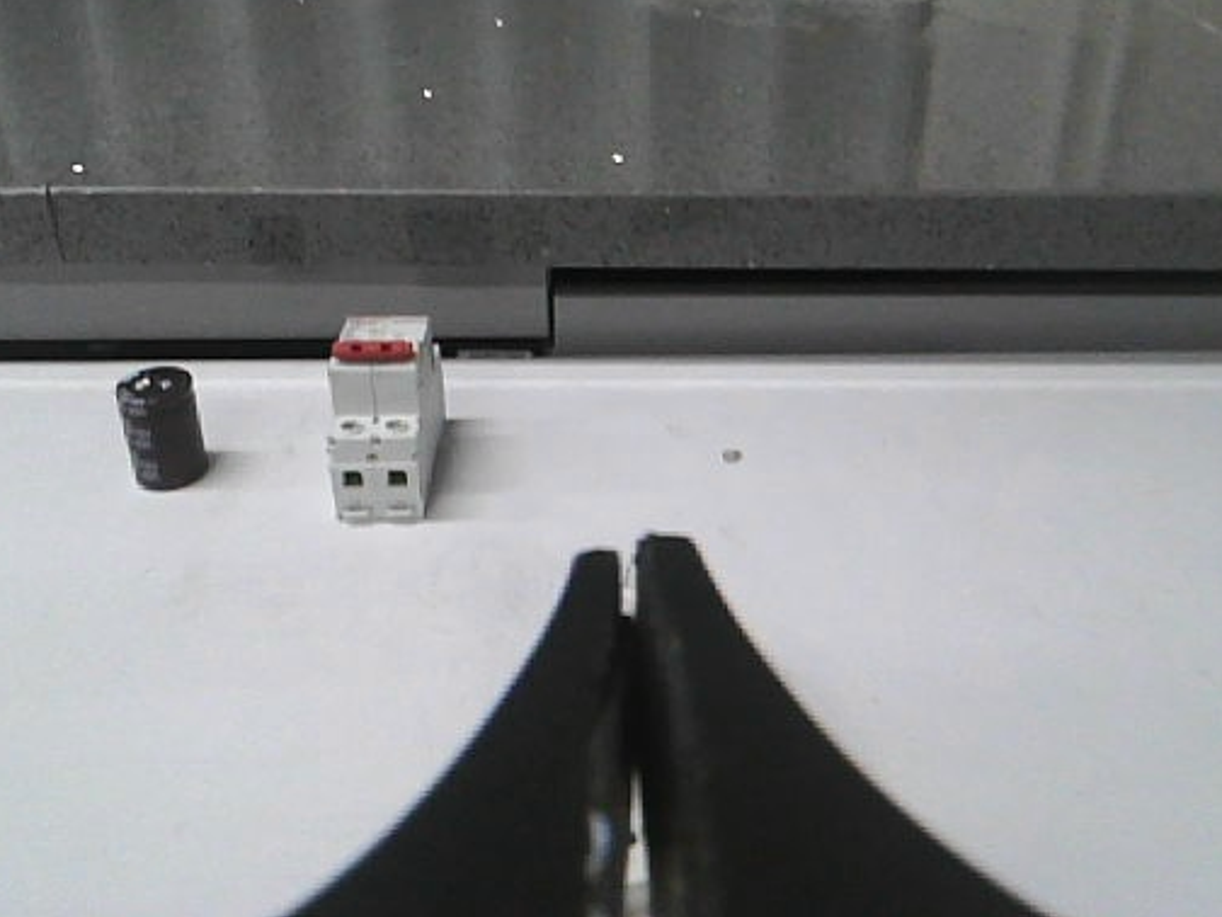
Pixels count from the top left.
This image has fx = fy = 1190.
**Okay, and how long is the black cylinder at pixel (158,411)? A rough figure will do. Say it as you would aloud.**
five centimetres

**What is the distance between the camera and the breaker at pixel (384,367)? A rough figure will do. Say it as you would aloud.**
forty-seven centimetres

